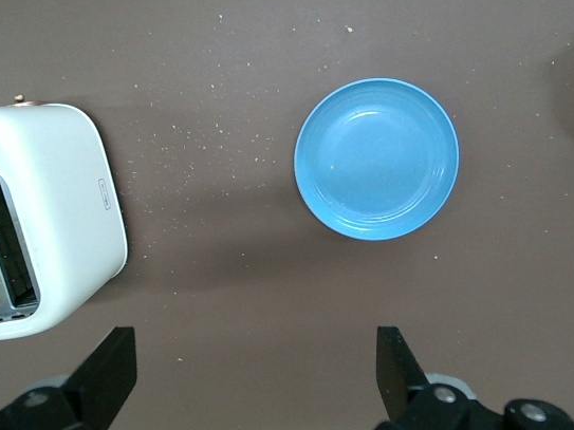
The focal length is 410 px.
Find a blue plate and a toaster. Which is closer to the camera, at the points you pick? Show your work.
Blue plate: at (375, 159), depth ≈ 51.1 cm
Toaster: at (43, 219), depth ≈ 37.5 cm
Comparison: 37.5 < 51.1
Answer: toaster
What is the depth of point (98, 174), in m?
0.480
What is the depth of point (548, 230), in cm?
53.4
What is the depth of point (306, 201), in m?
0.504
